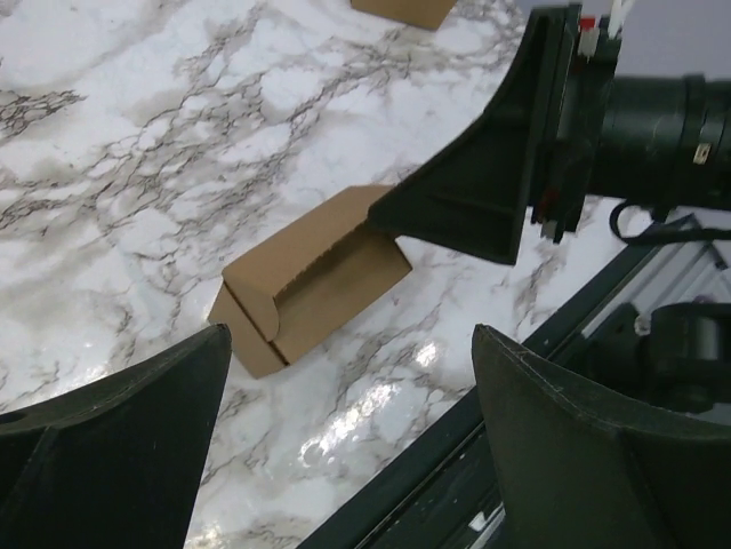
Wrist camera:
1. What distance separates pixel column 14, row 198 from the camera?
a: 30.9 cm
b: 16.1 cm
a: 30.9 cm
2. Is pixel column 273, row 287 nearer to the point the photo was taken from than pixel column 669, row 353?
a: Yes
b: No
a: Yes
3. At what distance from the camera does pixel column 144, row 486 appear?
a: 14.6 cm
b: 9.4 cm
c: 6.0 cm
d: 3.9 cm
b: 9.4 cm
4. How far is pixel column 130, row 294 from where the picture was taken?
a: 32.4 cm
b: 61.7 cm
a: 32.4 cm
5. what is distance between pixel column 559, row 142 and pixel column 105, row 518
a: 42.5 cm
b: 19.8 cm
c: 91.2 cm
b: 19.8 cm
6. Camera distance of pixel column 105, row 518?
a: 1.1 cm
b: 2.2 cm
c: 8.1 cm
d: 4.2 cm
c: 8.1 cm
